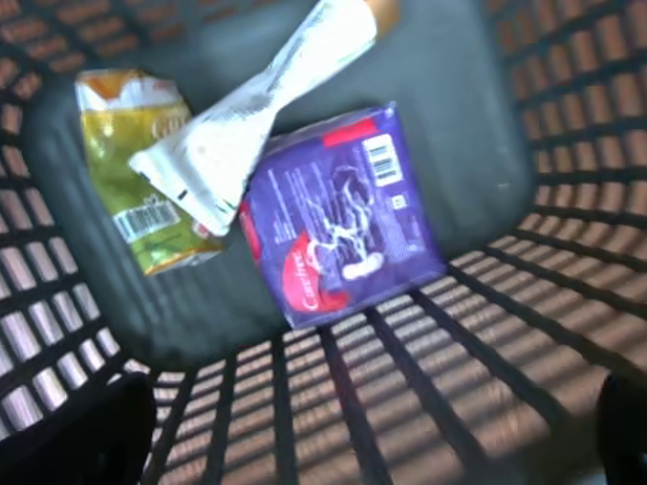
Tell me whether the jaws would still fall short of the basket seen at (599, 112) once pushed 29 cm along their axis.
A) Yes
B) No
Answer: B
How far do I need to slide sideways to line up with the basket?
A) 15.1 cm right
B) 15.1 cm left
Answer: A
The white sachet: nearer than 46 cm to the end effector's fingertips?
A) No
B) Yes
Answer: B
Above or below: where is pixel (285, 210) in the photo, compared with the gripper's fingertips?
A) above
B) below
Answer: A
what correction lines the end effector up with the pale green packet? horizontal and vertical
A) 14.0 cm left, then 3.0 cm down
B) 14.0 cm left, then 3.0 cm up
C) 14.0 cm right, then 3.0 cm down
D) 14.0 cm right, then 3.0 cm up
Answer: B
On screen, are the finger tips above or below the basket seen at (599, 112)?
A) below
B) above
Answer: A
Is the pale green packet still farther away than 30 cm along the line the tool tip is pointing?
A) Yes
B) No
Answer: B
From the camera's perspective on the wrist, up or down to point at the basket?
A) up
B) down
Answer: A
